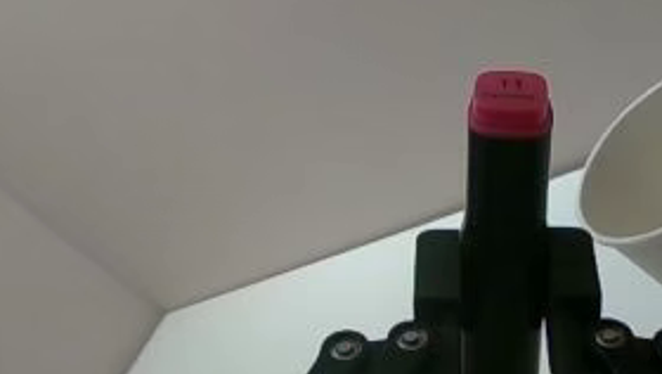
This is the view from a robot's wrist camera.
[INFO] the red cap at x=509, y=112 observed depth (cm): 14.9
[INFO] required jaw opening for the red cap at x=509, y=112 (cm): 1.3
